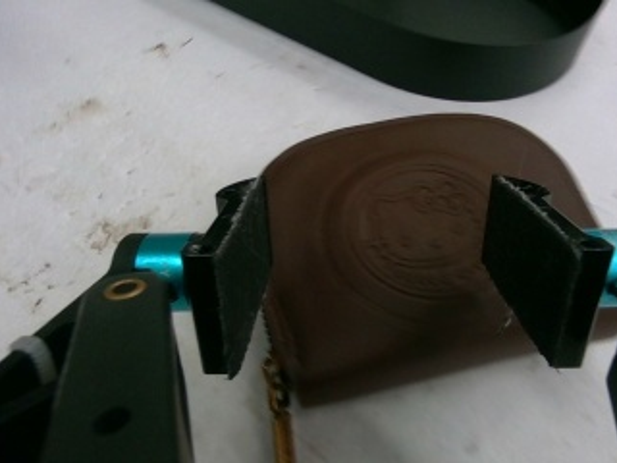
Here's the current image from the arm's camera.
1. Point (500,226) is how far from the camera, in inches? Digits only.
3.7
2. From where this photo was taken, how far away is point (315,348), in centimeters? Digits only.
10.2
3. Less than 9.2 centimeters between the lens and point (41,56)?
no
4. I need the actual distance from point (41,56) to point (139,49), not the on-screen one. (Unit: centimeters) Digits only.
4.7
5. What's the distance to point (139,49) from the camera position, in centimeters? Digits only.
22.2
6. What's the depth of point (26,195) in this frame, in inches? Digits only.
6.6
